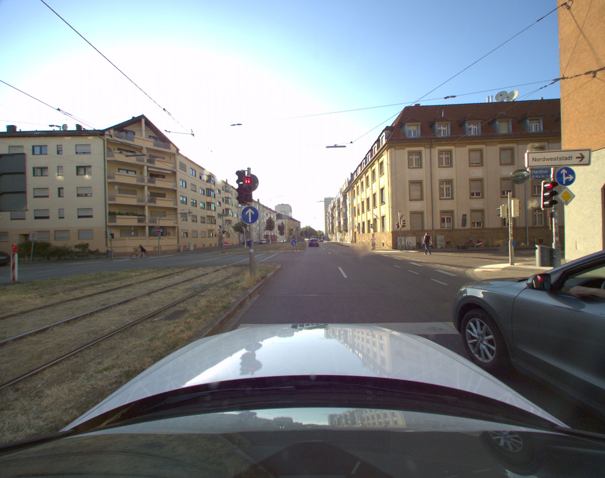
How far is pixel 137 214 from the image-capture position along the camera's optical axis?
106 feet

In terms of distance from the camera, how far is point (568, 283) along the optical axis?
2.05 m

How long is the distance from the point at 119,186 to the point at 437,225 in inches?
1603

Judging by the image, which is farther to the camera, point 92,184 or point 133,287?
point 92,184

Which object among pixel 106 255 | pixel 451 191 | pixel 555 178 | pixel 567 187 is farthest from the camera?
pixel 106 255

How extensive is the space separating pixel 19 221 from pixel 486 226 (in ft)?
188

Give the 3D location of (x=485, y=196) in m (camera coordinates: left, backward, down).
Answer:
(-19.50, -24.69, -4.45)

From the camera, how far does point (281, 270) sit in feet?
34.7

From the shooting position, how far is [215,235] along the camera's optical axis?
4995 centimetres

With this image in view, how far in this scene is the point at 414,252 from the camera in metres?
20.1

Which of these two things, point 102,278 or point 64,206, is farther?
point 64,206

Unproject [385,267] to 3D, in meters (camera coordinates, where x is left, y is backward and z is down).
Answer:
(-3.79, -10.95, 1.45)

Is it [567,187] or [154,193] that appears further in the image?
[154,193]

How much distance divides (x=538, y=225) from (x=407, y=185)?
14.9m

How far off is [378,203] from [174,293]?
27030mm

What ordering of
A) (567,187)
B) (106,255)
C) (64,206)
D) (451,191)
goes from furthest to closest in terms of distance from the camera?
1. (64,206)
2. (106,255)
3. (451,191)
4. (567,187)

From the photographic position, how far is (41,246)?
26.9 m

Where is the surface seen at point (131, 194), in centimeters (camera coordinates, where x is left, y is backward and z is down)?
(2467, -3182, -605)

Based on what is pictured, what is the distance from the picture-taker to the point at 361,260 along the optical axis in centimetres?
1473

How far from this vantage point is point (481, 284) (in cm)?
272

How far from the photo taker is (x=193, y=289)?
6.73 meters

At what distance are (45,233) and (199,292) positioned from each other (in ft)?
128

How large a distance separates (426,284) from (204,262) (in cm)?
1304
